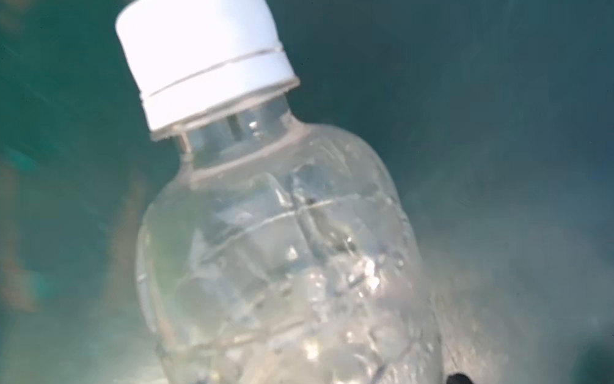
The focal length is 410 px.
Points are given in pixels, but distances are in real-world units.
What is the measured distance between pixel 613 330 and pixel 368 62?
0.127 m

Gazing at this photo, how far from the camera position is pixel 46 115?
0.158 m

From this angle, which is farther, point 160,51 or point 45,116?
point 45,116

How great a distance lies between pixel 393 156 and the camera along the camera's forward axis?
0.147m

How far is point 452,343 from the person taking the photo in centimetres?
15.7

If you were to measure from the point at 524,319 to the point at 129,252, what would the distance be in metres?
0.151

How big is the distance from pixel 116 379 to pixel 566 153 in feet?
0.624

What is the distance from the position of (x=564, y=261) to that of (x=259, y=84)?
130mm

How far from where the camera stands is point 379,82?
0.470ft

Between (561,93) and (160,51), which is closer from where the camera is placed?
(160,51)

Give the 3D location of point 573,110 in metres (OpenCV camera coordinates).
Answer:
(0.092, -0.026, 0.138)

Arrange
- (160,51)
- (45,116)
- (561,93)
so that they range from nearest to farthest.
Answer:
(160,51), (561,93), (45,116)

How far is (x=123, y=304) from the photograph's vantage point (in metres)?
0.168

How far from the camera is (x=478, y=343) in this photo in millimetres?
155

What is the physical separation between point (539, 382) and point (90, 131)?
0.191m

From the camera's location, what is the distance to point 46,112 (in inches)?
6.21

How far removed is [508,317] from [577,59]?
0.291 feet

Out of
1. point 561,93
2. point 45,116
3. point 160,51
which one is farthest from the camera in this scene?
point 45,116

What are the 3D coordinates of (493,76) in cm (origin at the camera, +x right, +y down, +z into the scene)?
(6.5, -3.8, 13.9)

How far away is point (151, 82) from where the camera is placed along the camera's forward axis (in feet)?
0.254

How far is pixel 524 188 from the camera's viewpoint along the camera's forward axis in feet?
0.473

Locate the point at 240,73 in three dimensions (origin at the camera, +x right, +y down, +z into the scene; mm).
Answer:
(-12, -21, 76)

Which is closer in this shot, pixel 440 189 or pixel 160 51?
pixel 160 51
